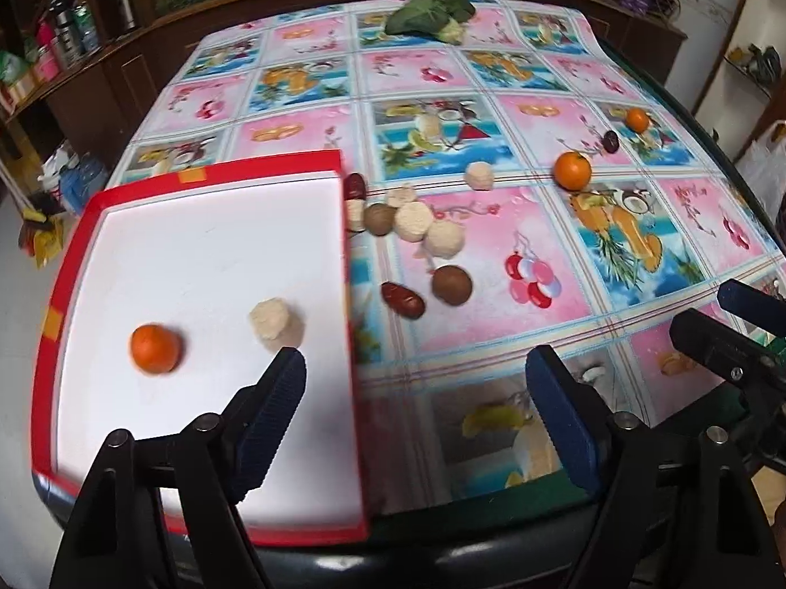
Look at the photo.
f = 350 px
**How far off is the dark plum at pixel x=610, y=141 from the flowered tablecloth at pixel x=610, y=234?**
14.0 cm

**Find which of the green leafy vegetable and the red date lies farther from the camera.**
The green leafy vegetable

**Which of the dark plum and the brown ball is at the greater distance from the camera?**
The dark plum

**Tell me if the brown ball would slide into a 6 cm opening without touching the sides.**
Yes

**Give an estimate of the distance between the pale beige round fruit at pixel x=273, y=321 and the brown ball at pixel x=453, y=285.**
11.5 cm

